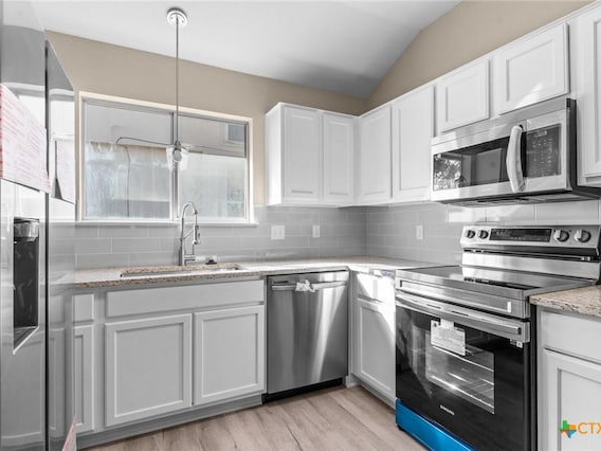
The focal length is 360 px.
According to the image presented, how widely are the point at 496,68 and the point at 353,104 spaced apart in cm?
168

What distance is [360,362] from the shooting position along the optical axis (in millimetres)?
2540

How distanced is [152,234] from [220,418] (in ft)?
4.53

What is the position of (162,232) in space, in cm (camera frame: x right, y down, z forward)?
(-105, 5, 274)

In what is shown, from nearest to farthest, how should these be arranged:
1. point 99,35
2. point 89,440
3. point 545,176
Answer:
1. point 545,176
2. point 89,440
3. point 99,35

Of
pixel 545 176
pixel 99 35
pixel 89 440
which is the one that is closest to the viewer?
pixel 545 176

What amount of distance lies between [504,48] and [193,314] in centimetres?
231

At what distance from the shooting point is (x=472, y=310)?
1.63 m

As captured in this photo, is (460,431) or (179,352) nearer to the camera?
(460,431)

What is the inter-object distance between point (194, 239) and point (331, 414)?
156cm

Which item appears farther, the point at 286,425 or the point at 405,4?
the point at 405,4

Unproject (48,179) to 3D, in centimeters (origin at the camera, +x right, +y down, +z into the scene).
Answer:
(-59, -11, 85)

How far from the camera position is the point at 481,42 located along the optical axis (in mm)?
2406

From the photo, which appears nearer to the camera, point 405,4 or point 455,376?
point 455,376

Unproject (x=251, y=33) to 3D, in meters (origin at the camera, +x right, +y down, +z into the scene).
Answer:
(-0.36, -1.43, 2.66)

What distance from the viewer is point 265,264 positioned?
2774 mm

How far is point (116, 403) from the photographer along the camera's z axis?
1.98 metres

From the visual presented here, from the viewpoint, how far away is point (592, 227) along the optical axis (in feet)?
5.68

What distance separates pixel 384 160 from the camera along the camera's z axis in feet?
9.07

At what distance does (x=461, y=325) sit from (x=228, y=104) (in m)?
2.42

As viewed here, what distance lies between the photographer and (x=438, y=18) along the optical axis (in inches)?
107

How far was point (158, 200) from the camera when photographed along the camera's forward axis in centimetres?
283

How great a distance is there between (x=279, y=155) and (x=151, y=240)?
1180 millimetres
